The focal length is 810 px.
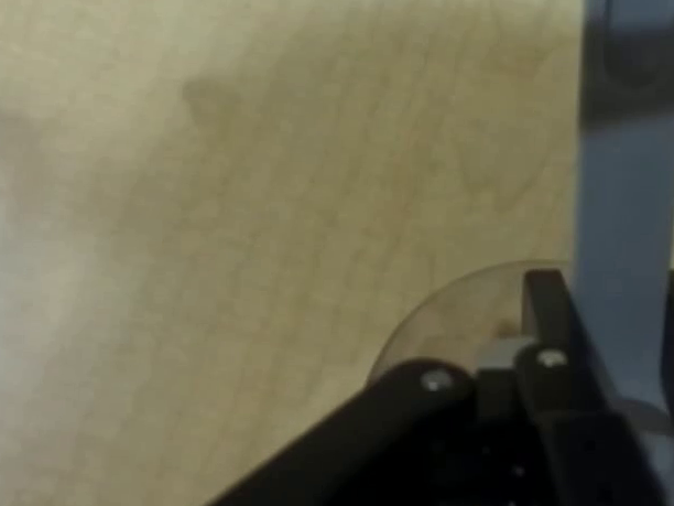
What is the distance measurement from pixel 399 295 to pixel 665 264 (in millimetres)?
92

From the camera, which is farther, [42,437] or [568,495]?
[42,437]

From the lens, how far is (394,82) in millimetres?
247

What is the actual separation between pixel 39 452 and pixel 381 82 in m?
0.136

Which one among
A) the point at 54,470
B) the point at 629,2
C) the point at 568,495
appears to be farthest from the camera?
the point at 54,470

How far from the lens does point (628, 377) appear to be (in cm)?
15.3

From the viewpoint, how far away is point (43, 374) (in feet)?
0.708

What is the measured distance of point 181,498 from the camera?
8.20 inches

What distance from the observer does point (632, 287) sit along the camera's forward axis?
0.148 m

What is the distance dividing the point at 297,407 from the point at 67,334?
0.199ft

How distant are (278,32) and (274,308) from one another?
8.5 centimetres

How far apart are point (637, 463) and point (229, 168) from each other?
0.165 m

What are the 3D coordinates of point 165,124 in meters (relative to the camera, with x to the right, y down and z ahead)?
(-0.047, -0.036, 0.238)

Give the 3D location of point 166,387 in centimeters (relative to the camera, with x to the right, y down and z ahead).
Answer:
(-4.2, 3.4, 21.6)

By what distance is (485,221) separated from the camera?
0.235 m

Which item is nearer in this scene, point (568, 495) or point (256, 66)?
point (568, 495)

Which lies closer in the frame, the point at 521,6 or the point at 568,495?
the point at 568,495

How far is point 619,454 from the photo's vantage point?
0.093m

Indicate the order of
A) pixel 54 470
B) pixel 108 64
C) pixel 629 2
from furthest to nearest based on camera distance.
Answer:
pixel 108 64
pixel 54 470
pixel 629 2

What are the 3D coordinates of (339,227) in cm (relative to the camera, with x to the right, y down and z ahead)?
(0.1, -0.7, 23.2)

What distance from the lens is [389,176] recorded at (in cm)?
23.7

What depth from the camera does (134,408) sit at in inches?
8.44

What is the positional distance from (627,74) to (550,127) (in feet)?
0.359
